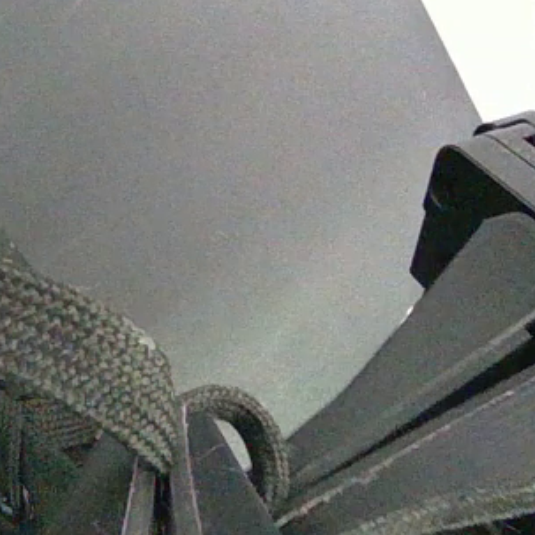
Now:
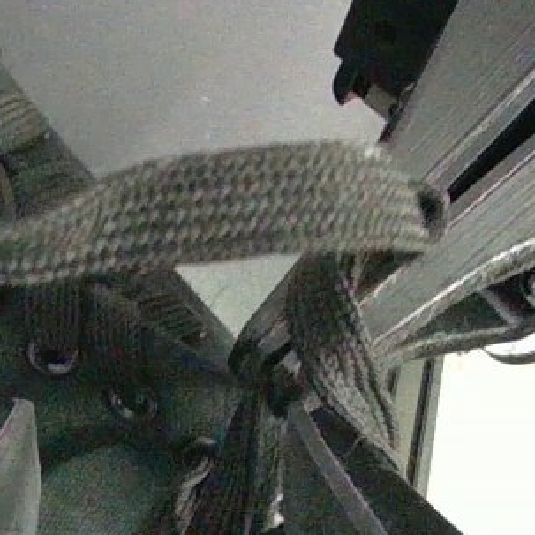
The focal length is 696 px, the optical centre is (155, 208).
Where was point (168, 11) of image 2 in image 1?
[191, 145]
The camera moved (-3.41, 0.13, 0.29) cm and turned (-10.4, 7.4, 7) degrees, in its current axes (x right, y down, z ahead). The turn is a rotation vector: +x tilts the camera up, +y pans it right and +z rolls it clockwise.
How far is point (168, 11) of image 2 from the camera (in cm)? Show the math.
Match in image 1: (191, 145)
Lens distortion: small
Corrected for the turn = (191, 145) rotated by (10.4, -7.4, -7) degrees = (84, 15)
Disparity in x = 84 − 168 = -84 px
Pixels from centre = 84 − 155 = -71 px
Depth = (focal length × move right − pixels from centre × move ahead) ÷ disparity = (696 × (-3.41) − (-71) × 0.29) ÷ (-84) = (-2373.36 − (-20.59)) ÷ (-84) = -2352.77 ÷ (-84) = 28.0 cm
